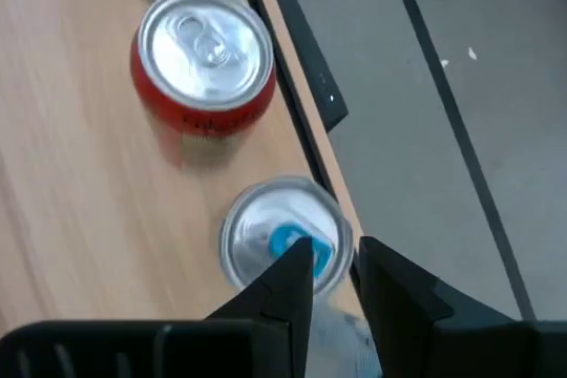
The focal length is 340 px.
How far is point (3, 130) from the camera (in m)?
0.220
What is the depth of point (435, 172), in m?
1.443
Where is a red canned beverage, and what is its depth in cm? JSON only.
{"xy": [201, 50], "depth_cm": 14.3}
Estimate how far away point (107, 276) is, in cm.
22.7
